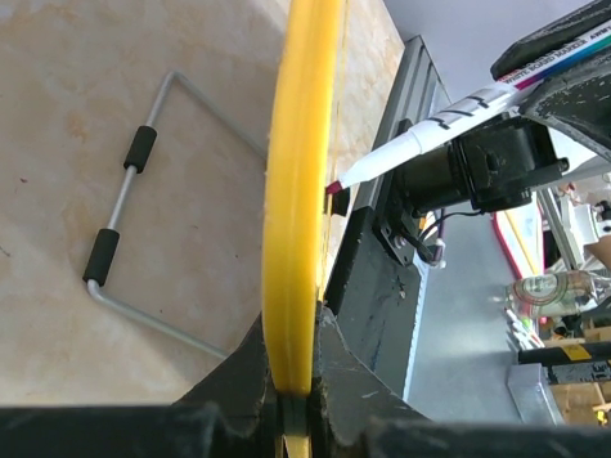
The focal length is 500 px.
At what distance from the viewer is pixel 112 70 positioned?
26.9 centimetres

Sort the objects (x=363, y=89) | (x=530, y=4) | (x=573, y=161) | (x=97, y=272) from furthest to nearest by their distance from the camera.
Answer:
(x=530, y=4), (x=363, y=89), (x=573, y=161), (x=97, y=272)

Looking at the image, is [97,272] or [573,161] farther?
[573,161]

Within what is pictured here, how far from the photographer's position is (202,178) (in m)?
0.31

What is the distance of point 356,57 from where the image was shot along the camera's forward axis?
1.821 feet

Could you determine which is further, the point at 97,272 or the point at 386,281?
the point at 386,281

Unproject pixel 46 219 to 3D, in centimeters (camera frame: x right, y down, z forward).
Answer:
(-11.4, -0.4, 21.8)

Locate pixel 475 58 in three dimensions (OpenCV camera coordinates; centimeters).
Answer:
(25.4, -25.5, 77.0)

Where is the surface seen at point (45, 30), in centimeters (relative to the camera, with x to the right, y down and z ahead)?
(-12.5, -9.5, 24.1)

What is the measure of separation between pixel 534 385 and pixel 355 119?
46.8 cm

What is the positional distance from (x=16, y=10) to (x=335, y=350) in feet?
0.74

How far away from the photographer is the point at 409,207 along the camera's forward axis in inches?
20.77

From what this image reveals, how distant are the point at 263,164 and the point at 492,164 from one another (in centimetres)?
23.1

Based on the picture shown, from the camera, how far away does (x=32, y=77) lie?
9.03 inches

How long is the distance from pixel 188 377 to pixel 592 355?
661 mm

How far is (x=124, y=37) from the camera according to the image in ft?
0.92

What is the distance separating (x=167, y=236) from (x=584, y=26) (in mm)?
209

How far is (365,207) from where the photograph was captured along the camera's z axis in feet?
1.58

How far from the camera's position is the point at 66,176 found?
231 millimetres

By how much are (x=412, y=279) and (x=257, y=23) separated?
0.29 metres

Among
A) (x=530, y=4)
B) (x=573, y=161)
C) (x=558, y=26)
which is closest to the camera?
(x=558, y=26)

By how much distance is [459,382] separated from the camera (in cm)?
57.9

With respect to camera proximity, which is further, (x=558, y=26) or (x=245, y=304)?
(x=245, y=304)
